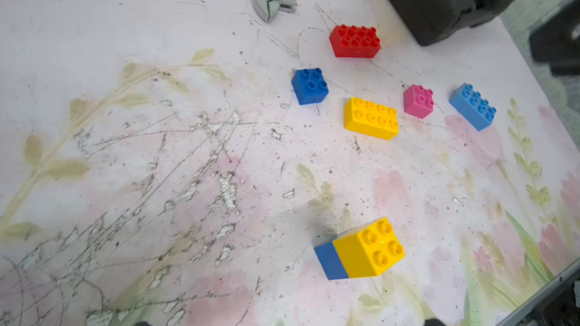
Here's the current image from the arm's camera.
Find the true width of the yellow brick near (372, 119).
About 3.6 cm
Which is the more distant of the yellow brick near (372, 119) and the blue brick near (473, 107)?
The blue brick
How far are the pink square brick near (418, 102) and the blue brick near (473, 107) from each other?
About 10.8 cm
How far is the pink square brick near (418, 102) from me, looking through this camera?
About 36.5 cm
